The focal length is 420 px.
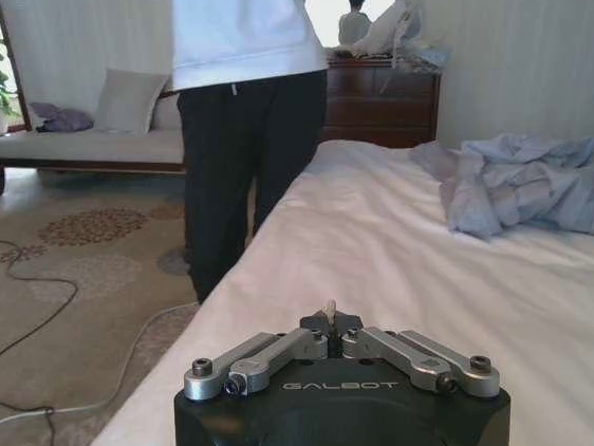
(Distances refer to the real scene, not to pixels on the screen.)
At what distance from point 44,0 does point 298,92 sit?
3.25 metres

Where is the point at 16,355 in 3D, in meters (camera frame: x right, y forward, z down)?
(-0.916, 1.360, 0.433)

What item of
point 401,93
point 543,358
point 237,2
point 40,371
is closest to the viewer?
point 543,358

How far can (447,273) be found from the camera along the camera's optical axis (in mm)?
529

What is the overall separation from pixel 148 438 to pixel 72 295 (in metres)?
1.64

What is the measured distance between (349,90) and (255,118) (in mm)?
1778

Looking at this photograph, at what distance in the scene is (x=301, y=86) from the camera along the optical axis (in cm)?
93.1

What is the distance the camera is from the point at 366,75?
2516 millimetres

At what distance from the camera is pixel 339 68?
2.53m

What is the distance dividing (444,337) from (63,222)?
8.517ft

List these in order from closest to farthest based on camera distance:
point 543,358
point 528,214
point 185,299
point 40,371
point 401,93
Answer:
point 543,358 → point 528,214 → point 40,371 → point 185,299 → point 401,93

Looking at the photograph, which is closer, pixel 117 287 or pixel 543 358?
pixel 543 358

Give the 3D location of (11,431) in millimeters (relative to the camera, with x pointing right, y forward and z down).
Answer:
(-738, 1075, 540)

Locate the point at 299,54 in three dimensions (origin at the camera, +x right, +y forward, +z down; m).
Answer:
(0.006, 0.888, -0.359)

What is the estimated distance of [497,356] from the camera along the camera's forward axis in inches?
14.39

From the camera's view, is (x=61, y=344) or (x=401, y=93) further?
(x=401, y=93)

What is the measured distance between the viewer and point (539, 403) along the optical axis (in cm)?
31.7

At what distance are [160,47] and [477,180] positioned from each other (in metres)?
3.04

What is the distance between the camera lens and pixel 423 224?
0.70m

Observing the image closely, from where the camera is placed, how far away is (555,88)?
2782 millimetres

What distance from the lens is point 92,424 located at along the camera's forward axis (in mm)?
1092

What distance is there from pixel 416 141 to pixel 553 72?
109.5 cm

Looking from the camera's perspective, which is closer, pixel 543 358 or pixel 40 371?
pixel 543 358
